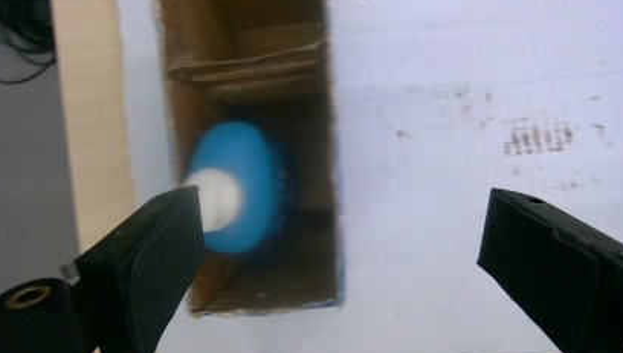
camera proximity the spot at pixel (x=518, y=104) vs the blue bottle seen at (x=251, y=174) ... The blue bottle seen at (x=251, y=174)
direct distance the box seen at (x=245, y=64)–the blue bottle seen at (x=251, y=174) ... 7.3 centimeters
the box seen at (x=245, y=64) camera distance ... 21.0 centimeters
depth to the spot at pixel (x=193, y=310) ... 20.4 centimeters
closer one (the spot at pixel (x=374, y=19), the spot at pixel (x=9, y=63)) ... The spot at pixel (x=374, y=19)
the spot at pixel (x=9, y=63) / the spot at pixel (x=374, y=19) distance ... 119.0 centimeters
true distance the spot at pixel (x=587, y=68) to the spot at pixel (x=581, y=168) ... 10.8 centimeters
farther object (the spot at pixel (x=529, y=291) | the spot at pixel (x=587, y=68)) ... The spot at pixel (x=587, y=68)
